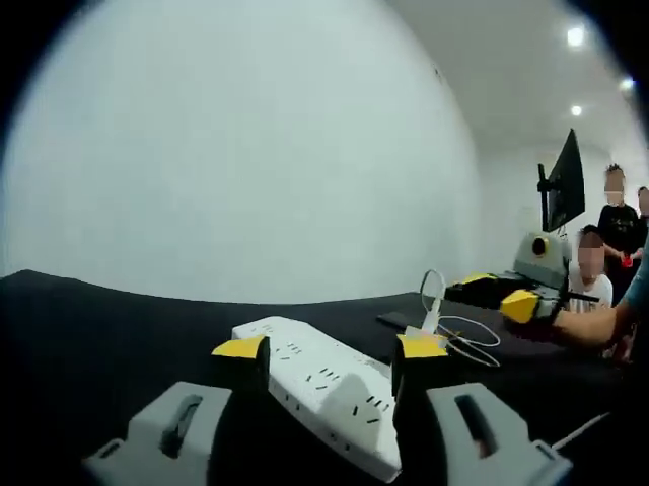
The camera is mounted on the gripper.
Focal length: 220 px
In this image, the depth of the surface at (319, 122) is roughly 45.3 centimetres.
The camera is separated from the surface at (387, 374) by 15.4 centimetres.
Seen from the camera, the surface at (210, 139) lies at a depth of 30.1 centimetres.
